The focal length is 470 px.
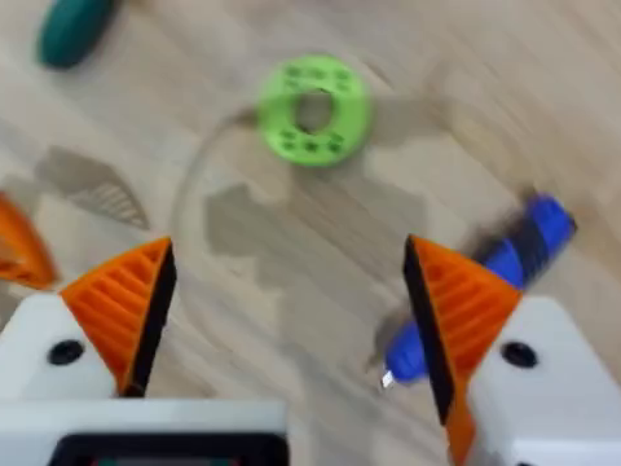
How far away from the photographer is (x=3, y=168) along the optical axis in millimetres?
386

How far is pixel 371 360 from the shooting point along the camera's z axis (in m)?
0.457

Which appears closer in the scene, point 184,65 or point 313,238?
point 184,65

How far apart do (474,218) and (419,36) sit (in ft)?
0.535

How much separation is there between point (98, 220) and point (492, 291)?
350 mm

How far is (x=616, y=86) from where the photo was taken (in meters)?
0.417

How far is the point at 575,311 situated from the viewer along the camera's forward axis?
0.463 metres

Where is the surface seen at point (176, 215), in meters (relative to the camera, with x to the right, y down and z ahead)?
(-0.118, -0.015, 0.409)

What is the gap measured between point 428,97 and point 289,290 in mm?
207

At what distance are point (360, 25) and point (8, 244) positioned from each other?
0.303 metres

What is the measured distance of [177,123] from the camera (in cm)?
39.0

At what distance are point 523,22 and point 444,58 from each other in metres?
0.069

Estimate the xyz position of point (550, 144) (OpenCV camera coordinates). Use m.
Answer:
(0.207, -0.077, 0.424)

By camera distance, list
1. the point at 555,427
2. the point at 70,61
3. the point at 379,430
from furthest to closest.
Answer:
1. the point at 379,430
2. the point at 70,61
3. the point at 555,427

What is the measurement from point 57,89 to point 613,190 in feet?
1.600

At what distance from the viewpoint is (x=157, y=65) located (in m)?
0.378

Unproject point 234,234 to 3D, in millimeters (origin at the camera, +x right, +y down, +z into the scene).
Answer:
(-68, 2, 418)

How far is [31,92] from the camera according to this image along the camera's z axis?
37.4 centimetres

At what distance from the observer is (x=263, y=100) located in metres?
0.373

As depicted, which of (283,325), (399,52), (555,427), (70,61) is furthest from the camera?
(283,325)

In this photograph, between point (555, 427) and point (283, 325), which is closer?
point (555, 427)

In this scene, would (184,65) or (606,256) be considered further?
(606,256)

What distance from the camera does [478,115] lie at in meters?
0.412
